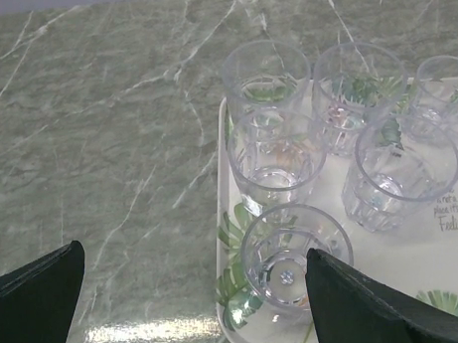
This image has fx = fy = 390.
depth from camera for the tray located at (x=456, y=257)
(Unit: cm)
37.1 centimetres
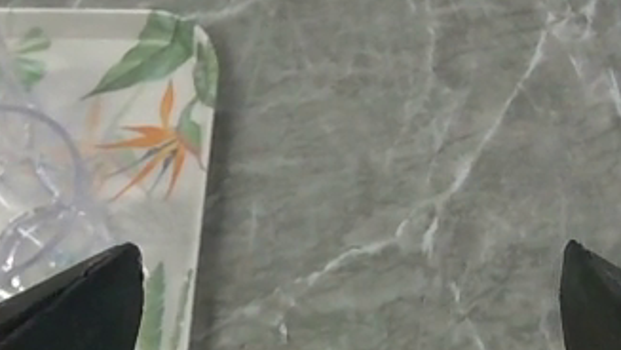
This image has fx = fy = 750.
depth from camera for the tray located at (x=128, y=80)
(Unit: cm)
43.7 centimetres
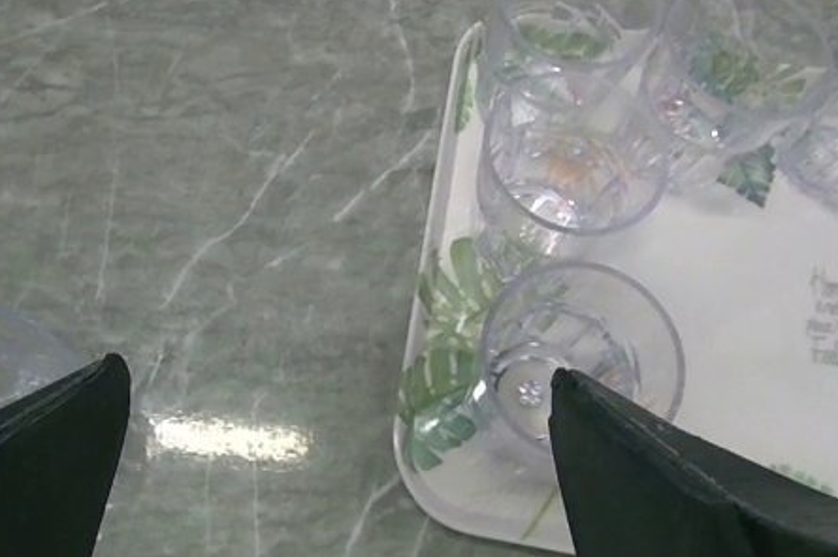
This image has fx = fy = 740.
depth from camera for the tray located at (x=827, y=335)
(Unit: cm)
40.4 centimetres
